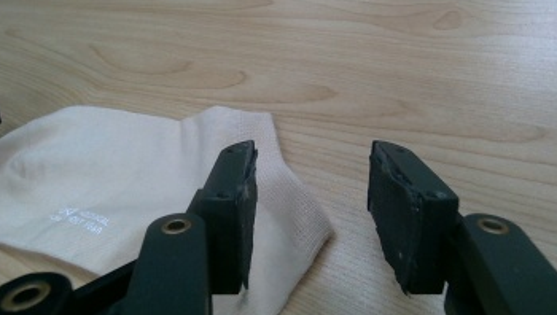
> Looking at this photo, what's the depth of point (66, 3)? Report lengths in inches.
~11.8 in
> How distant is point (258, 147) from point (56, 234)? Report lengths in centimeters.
~10.2 cm
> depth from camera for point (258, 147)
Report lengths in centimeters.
~15.5 cm
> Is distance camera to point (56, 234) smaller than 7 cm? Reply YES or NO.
NO
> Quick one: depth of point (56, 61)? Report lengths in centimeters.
~25.0 cm
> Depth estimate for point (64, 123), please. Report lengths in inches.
~7.6 in
